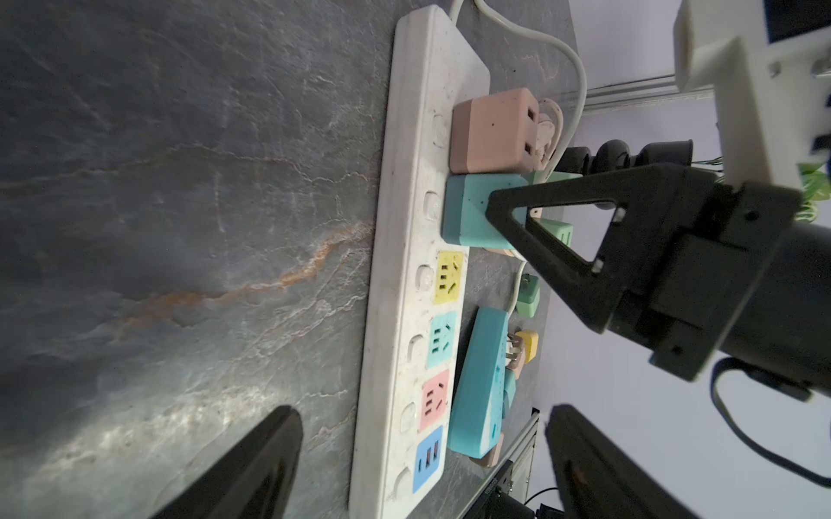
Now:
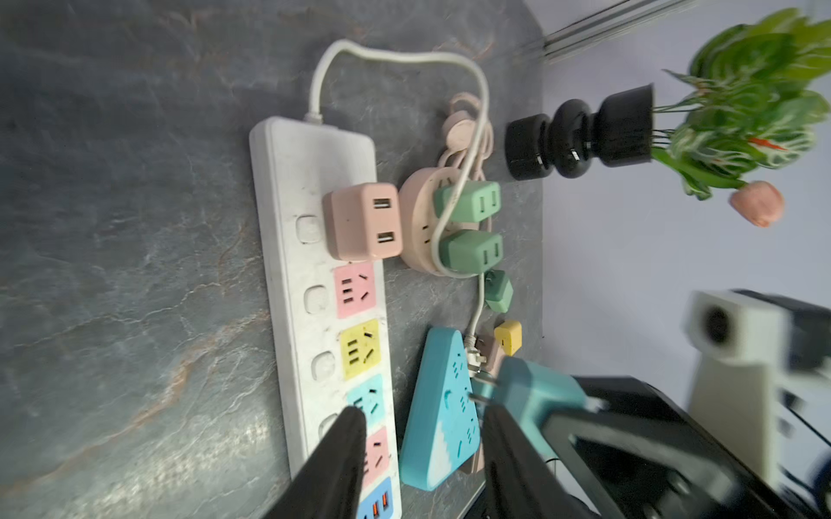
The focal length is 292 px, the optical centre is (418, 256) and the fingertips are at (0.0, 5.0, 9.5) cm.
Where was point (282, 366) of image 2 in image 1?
[384, 274]
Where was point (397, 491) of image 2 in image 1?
[444, 447]
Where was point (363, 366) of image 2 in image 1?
[447, 297]
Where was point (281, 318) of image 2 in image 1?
[399, 216]
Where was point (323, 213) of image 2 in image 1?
[452, 121]
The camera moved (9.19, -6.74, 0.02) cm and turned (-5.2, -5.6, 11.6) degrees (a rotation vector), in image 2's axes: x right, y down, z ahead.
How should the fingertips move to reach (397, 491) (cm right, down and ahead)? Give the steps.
Match in image 1: (444, 447)
Lens distortion: small
Corrected for the turn = (444, 447) rotated by (5.2, 5.6, -11.6) degrees = (505, 403)
Shift in x = 505 − 397 = 108 px
Pixels from centre = 505 − 418 = 87 px
Depth = (focal length × move right − pixels from centre × move ahead) ÷ shift = (292 × 9.19 − 87 × 0.02) ÷ 108 = (2683.48 − 1.74) ÷ 108 = 2681.74 ÷ 108 = 24.8 cm
Right of the camera ≈ -1.8 cm
Down from the camera ≈ 18.8 cm
Offset = (right, down, depth) − fingertips = (-1.8, 18.8, 24.8) − (0.0, 5.0, 9.5) = (-1.8, 13.8, 15.3) cm
Would closing now pinch that exact spot? no
